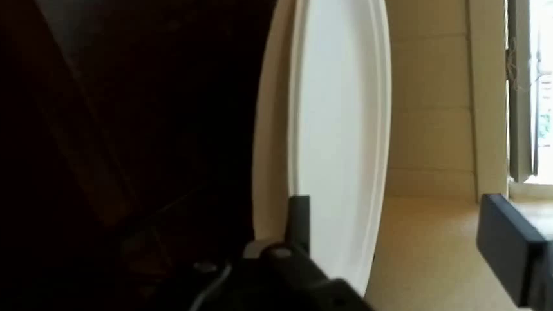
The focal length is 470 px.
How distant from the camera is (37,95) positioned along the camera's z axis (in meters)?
0.183

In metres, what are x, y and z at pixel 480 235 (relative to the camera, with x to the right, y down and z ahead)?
(0.072, 0.028, 0.161)

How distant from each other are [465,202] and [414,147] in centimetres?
9.0

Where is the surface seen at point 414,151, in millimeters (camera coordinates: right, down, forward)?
(167, -5, 559)

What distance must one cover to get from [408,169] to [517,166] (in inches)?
4.91

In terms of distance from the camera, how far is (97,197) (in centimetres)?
20.1

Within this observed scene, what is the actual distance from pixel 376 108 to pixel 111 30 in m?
0.190

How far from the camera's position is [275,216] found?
0.174 m

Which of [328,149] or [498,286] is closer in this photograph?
[328,149]

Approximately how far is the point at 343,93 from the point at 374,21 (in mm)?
57

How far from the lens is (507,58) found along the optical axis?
0.462m

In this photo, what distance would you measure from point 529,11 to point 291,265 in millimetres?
436

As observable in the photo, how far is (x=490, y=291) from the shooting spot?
42.4 centimetres

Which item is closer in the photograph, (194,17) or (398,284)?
(194,17)

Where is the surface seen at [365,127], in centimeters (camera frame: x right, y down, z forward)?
(6.3, -2.0, 32.9)

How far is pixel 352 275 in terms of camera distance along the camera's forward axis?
30.1 centimetres

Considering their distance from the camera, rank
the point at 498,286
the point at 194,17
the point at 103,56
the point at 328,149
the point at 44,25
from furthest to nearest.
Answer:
the point at 498,286 > the point at 328,149 > the point at 194,17 > the point at 103,56 > the point at 44,25

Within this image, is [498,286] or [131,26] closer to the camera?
[131,26]

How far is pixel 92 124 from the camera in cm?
19.2

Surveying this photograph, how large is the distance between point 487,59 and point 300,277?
1.417ft

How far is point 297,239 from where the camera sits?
0.130 m

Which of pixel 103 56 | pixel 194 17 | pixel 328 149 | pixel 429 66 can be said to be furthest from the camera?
pixel 429 66

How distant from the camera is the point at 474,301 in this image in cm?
41.8
